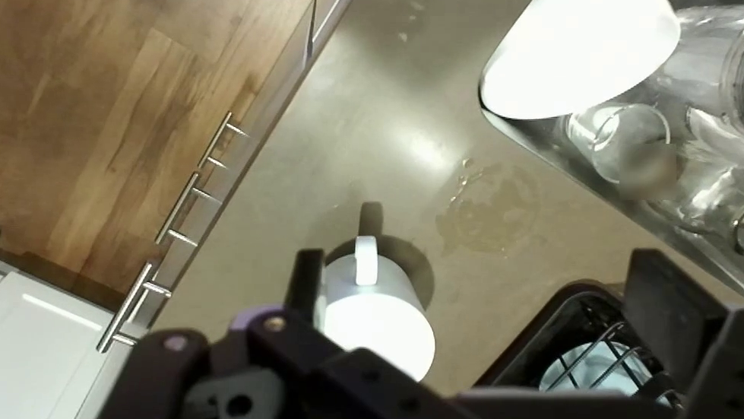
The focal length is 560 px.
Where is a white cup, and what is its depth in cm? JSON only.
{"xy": [369, 316], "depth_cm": 35.8}
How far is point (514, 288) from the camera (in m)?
0.443
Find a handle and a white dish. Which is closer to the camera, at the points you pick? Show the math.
Handle: at (366, 246), depth ≈ 35.8 cm
White dish: at (593, 36), depth ≈ 45.2 cm
Compare the depths: 35.8 < 45.2
Closer to the camera: handle
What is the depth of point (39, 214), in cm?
136.8
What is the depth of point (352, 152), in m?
0.383
